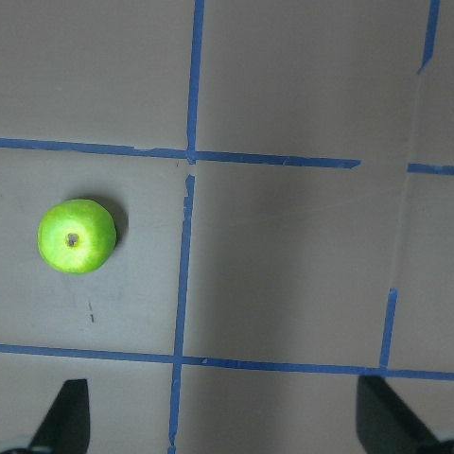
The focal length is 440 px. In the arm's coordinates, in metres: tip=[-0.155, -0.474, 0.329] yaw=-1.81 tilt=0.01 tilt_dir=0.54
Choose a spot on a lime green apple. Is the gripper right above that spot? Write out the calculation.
Lime green apple: pixel (77, 232)
Where the gripper would land: (201, 248)
Offset right in the picture ≈ -0.121 m
Offset up in the picture ≈ 0.028 m
Picture right, in the arm's axes = (cos(yaw), sin(yaw)) = (cos(-1.81), sin(-1.81)) = (-0.237, -0.972)
Picture up, in the arm's axes = (-sin(yaw), cos(yaw)) = (0.972, -0.237)
Move = offset right * picture right + offset up * picture up = -0.121 * (-0.237, -0.972) + 0.028 * (0.972, -0.237) = (0.056, 0.111) m
New position = tip + move = (-0.155, -0.474) + (0.056, 0.111) = (-0.099, -0.363) m
Distance to move = sqrt(0.056^2 + 0.111^2) = 0.124 m
Lined up (within 0.02 m)? 0.124 >= 0.02, so no
